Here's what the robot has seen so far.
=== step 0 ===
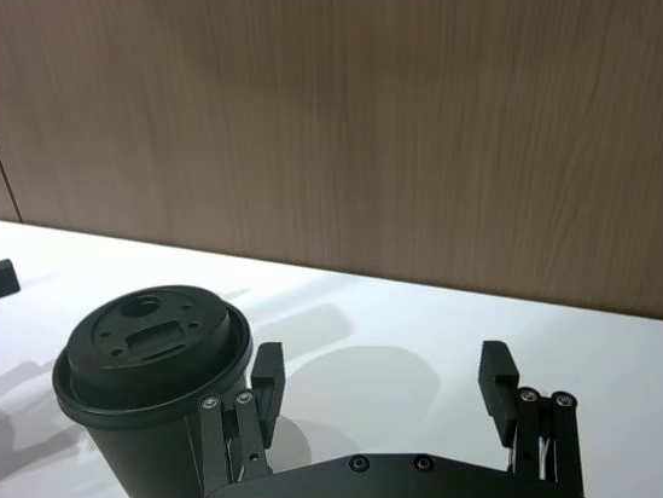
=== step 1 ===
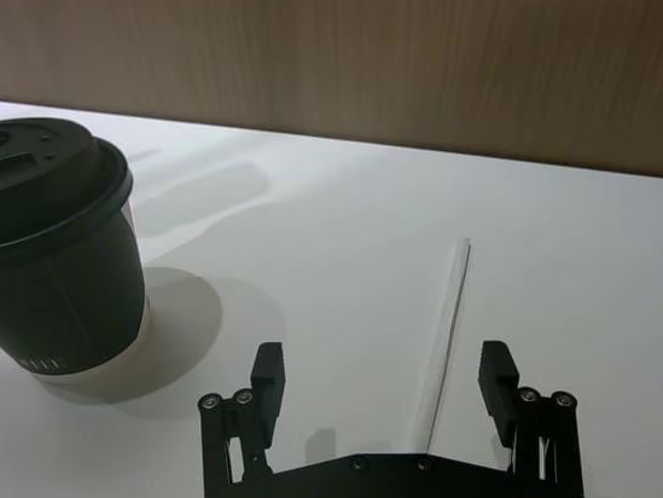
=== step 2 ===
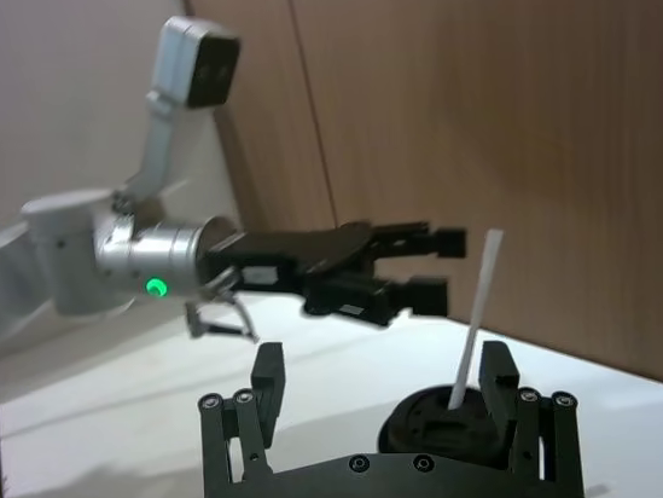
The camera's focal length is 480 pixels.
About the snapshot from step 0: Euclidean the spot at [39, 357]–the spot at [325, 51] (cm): 33.8
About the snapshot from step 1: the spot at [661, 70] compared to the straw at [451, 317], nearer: straw at [451, 317]
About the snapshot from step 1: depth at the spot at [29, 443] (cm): 21.1
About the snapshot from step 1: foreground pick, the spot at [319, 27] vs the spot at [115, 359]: spot at [115, 359]
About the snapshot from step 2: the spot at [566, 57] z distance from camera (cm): 42.4
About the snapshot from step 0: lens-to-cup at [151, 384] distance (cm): 19.8
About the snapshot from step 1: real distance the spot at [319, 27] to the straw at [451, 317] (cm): 25.1
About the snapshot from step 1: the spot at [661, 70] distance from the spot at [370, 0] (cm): 21.6
